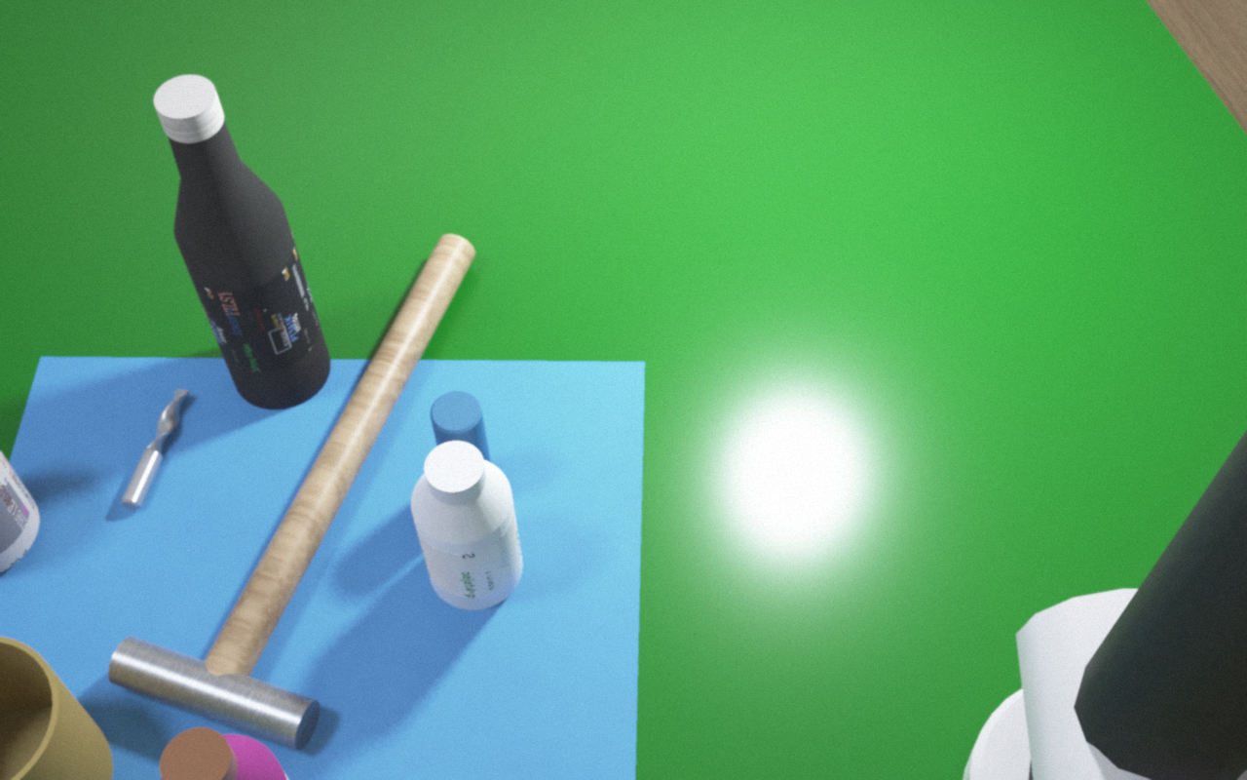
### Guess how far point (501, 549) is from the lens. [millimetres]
795 millimetres

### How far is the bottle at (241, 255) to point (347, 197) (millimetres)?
220 millimetres

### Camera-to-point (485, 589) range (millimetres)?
817 millimetres

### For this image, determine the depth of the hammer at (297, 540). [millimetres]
833 millimetres

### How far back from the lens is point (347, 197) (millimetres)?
1009 millimetres

